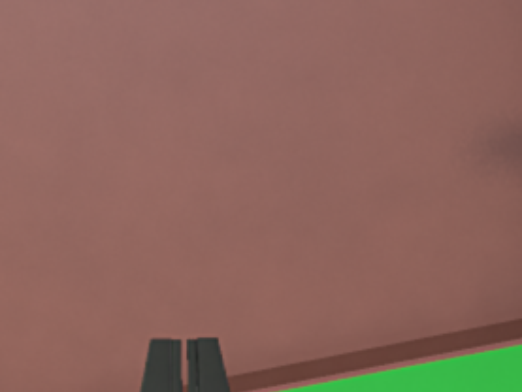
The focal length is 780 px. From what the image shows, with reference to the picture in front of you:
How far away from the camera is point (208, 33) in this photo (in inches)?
8.42

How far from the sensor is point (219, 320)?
27.4 centimetres

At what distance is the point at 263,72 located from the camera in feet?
0.728

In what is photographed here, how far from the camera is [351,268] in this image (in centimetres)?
26.5

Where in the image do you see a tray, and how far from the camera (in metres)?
[161,68], 0.218 metres

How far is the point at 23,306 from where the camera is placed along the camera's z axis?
10.30 inches

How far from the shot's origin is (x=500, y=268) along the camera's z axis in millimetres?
271

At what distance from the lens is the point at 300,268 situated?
263 millimetres
